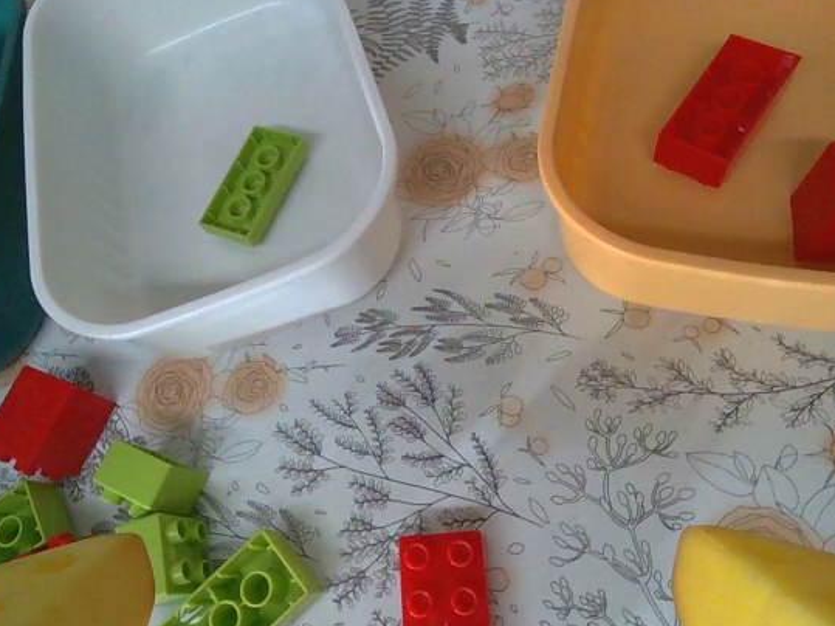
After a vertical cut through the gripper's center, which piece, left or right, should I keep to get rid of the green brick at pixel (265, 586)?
right

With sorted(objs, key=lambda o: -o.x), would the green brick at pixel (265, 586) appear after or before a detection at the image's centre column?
after

